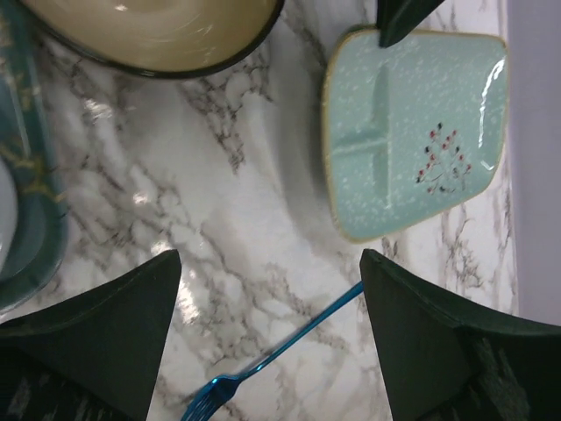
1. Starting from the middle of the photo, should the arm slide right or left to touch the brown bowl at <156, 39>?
Left.
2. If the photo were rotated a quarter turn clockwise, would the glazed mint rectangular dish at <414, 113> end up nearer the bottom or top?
Bottom.
